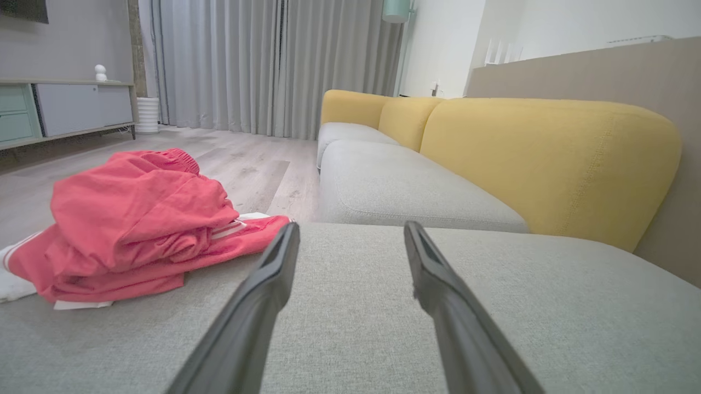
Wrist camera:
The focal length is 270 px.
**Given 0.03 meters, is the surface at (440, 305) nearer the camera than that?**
no

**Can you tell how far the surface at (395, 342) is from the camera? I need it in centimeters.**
24.1 centimeters

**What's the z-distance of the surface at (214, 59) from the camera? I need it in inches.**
123.2 inches

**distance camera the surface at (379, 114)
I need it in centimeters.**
273.8 centimeters

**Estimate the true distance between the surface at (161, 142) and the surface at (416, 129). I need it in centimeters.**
228.1 centimeters

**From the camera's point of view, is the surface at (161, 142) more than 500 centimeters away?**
no

